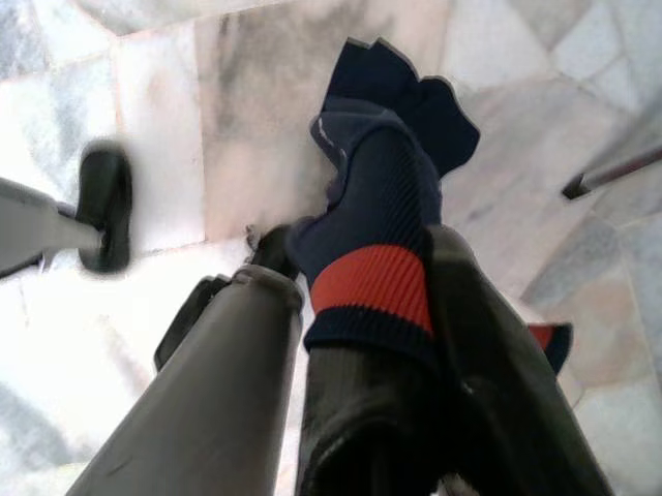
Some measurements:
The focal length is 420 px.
Prompt: Does the surface at (129, 461) fall at a range of less than 8 in from the camera? Reply YES or NO.
Response: YES

Prompt: Please tell me the depth of the surface at (26, 363) as seen from the camera. Measure in inches.
Response: 26.1

Prompt: What's the depth of the surface at (593, 293) in this frame, in inches?
Response: 26.9

Prompt: Can you tell how far the surface at (228, 138) is from the camera, in inches?
Response: 24.1

Prompt: need distance the surface at (129, 461) to the surface at (593, 293)
Measure in inches.
Response: 28.9

